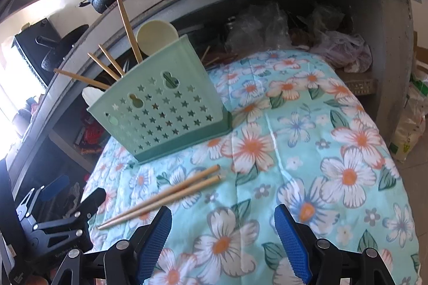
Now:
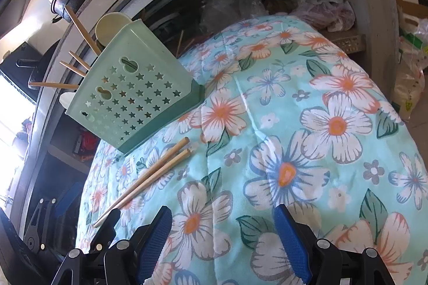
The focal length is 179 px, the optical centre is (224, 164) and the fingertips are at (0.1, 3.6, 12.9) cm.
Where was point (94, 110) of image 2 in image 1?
[120, 114]
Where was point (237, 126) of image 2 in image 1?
[266, 163]
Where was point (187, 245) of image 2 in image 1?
[215, 263]
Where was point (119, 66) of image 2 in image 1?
[159, 79]
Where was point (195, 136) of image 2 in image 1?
[225, 164]
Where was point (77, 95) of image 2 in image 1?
[105, 96]
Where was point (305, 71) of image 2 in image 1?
[328, 122]
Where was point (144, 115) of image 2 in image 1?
[171, 131]
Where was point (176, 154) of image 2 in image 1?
[205, 179]
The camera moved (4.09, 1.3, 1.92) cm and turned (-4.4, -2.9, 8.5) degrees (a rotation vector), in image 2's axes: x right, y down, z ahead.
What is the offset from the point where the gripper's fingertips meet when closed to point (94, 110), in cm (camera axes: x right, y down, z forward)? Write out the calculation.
Same point in image 1: (120, 114)
Lens distortion: too large to triangulate
Depth by eye ≈ 19.8 cm
Right of the camera ≈ -18.6 cm
Down from the camera ≈ -7.8 cm
Offset = (right, down, depth) - fingertips = (-18.6, -7.8, 19.8) - (0.1, 3.6, 12.9) = (-18.7, -11.4, 6.9) cm
Between the fingers? no
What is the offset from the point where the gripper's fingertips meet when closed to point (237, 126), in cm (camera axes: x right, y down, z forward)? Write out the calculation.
Same point in image 1: (266, 163)
Lens distortion: small
With the camera's turn undone = (266, 163) rotated by (4.4, 2.9, -8.5) degrees = (274, 142)
Shift in x = 274 - 237 = 37 px
Pixels from centre = 274 - 224 = 50 px
Depth = (focal length · move right - pixels from centre · move ahead) / shift = (179 · 4.09 - 50 · 1.92) / 37 = (732.11 - 96) / 37 = 636.11 / 37 = 17.2 cm
Right of the camera = (x - centre x) · depth / focal length = (237 - 224) · 17.2 / 179 = 1.2 cm
Down from the camera = (y - centre y) · depth / focal length = (126 - 164) · 17.2 / 179 = -3.7 cm
Offset = (right, down, depth) - fingertips = (1.2, -3.7, 17.2) - (0.1, 3.6, 12.9) = (1.1, -7.3, 4.3) cm
Between the fingers? no
